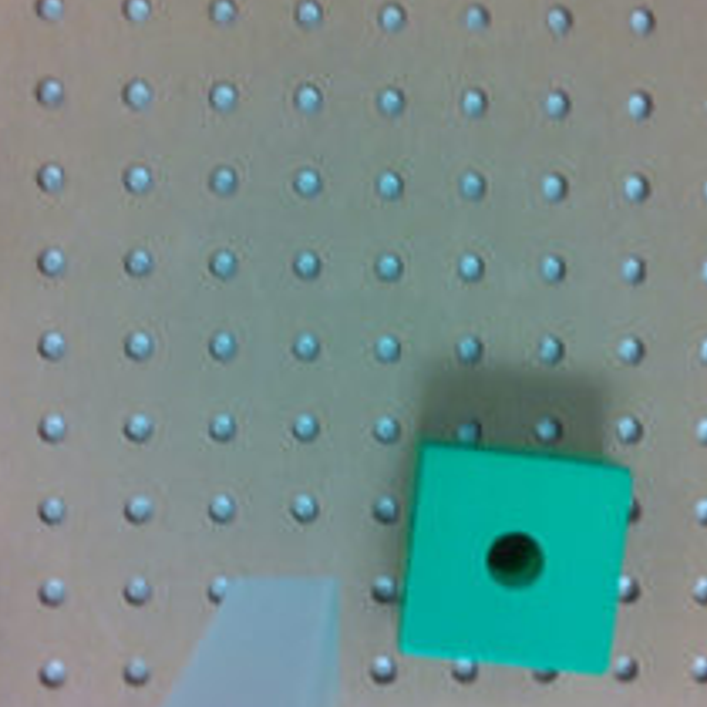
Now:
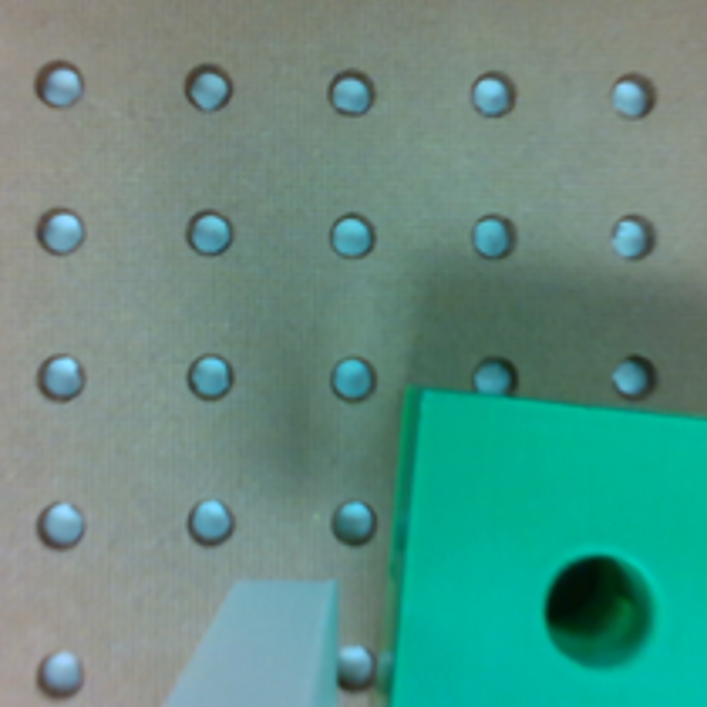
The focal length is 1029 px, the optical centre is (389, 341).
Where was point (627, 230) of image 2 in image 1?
[548, 344]
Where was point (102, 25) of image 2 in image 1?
[246, 229]
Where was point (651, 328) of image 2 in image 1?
[559, 402]
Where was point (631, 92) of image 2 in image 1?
[552, 265]
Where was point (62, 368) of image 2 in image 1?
[222, 423]
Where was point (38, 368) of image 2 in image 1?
[210, 423]
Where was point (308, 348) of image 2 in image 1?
[361, 413]
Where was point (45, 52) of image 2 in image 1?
[214, 245]
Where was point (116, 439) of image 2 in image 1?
[253, 463]
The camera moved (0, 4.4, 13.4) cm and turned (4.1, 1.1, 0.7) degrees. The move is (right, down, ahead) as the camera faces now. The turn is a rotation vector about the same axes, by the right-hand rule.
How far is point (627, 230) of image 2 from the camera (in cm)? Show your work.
Same point in image 1: (548, 344)
Lens distortion: small
Without the rotation = (548, 344) rotated by (-4.1, -1.1, -0.7) degrees = (529, 416)
Parallax in y = 416 - 230 = 186 px
Pixels from centre = 416 - 341 = 75 px
Depth = (focal length * move down - pixels from centre * move ahead) / parallax = (1029 * 4.4 - 75 * 13.4) / 186 = (4527.6 - 1005) / 186 = 3522.6 / 186 = 18.9 cm
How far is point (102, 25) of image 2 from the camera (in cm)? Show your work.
Same point in image 1: (246, 229)
Lens distortion: small
Without the rotation = (246, 229) rotated by (-4.1, -1.1, -0.7) degrees = (226, 305)
Parallax in y = 305 - 25 = 280 px
Pixels from centre = 305 - 341 = -36 px
Depth = (focal length * move down - pixels from centre * move ahead) / parallax = (1029 * 4.4 - (-36) * 13.4) / 280 = (4527.6 - (-482.4)) / 280 = 5010 / 280 = 17.9 cm
